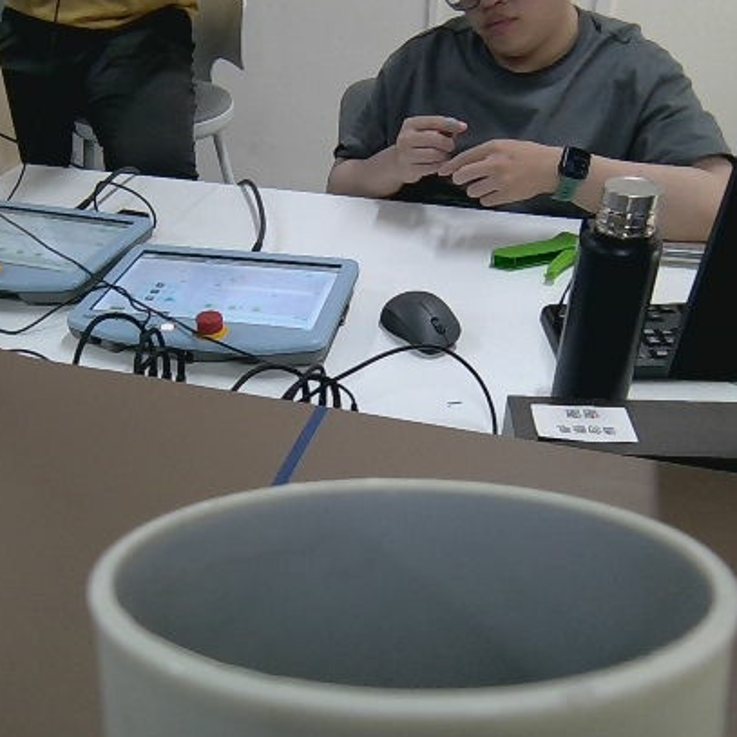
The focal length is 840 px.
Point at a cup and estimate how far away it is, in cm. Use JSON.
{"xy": [375, 670], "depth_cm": 15.5}
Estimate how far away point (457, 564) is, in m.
0.150
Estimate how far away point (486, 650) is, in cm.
14.9
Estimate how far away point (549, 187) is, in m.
1.078
